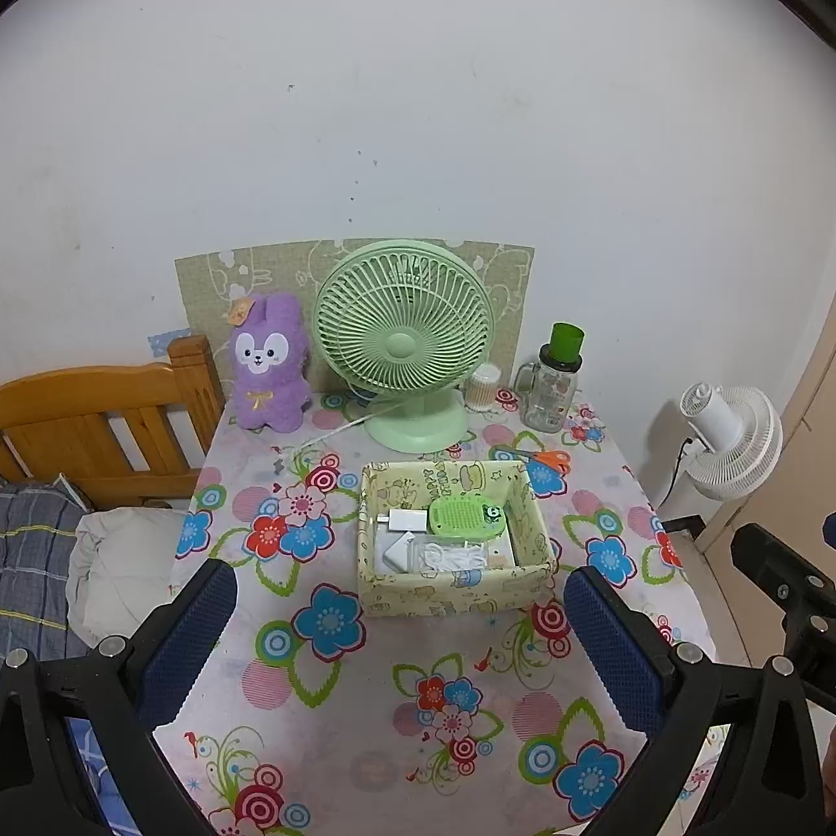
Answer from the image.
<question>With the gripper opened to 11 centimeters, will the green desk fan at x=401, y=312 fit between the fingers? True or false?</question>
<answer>False.</answer>
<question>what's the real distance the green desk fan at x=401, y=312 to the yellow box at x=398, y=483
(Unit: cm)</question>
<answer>About 20.2 centimeters.</answer>
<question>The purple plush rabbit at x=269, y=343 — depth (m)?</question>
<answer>About 0.583 meters.</answer>
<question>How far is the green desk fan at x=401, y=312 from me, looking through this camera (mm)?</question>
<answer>About 416 millimeters.</answer>
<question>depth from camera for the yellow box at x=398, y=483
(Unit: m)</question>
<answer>About 0.478 meters.</answer>
